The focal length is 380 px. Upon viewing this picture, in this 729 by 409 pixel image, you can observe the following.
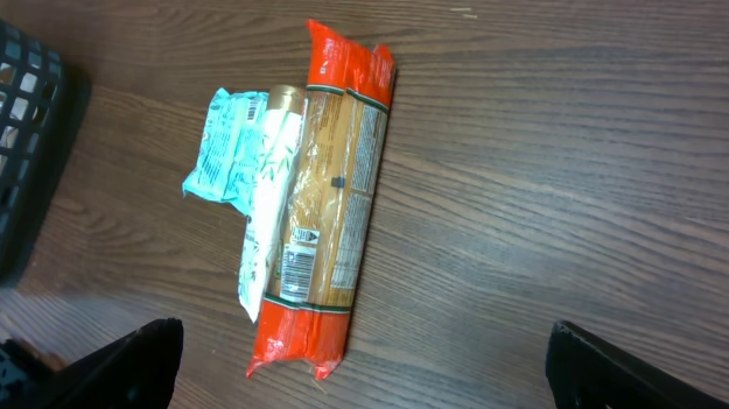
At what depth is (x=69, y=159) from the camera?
528 mm

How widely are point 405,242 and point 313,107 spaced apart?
5.55 inches

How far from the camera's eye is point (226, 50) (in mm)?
446

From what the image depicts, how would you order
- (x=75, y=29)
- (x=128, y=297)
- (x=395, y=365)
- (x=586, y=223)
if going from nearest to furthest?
(x=586, y=223), (x=395, y=365), (x=128, y=297), (x=75, y=29)

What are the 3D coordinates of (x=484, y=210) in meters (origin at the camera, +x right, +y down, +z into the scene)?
(0.099, 0.005, 0.313)

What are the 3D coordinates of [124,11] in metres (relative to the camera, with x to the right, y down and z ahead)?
(-0.343, -0.277, 0.532)

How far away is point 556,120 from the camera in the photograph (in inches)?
11.93

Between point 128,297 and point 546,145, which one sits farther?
point 128,297

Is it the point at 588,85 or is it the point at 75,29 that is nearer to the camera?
the point at 588,85

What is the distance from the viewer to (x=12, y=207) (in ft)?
1.59

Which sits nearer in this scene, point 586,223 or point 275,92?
point 586,223

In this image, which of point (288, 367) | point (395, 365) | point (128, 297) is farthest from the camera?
point (128, 297)

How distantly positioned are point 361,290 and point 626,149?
0.24 meters

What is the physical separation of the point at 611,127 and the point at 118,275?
538mm

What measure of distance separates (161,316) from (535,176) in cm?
41.2

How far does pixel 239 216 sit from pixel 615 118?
353mm

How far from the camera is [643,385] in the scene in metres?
0.06

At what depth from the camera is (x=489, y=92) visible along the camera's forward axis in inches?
12.84

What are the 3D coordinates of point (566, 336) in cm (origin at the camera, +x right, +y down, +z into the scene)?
(4.6, 3.0, 8.7)

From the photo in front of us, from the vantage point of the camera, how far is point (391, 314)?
1.077ft

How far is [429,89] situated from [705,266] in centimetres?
24.3

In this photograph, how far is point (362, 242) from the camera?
33.7 centimetres

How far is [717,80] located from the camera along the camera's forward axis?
0.881 feet
